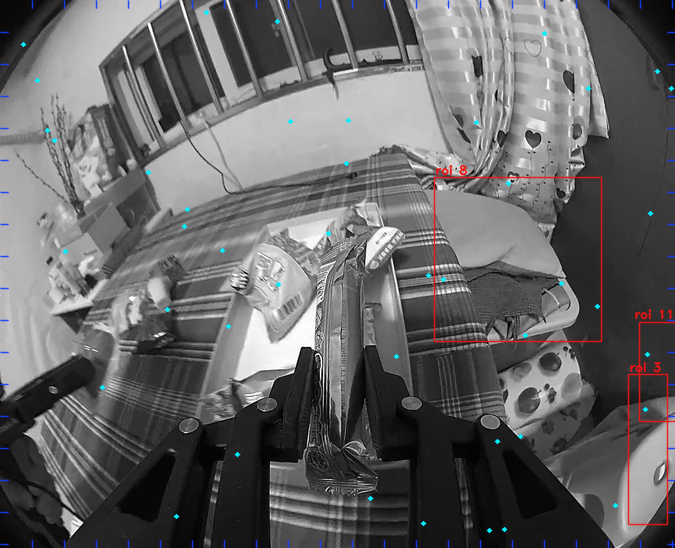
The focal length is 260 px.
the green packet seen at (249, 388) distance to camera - 0.151 metres.
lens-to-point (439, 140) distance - 0.625 metres.
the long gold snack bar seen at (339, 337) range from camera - 0.112 metres.
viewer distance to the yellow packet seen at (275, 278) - 0.232 metres.
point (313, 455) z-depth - 0.090 metres.
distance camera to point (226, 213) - 0.521 metres.
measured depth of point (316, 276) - 0.241 metres.
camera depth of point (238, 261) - 0.359 metres.
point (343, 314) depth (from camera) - 0.118 metres.
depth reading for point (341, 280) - 0.128 metres.
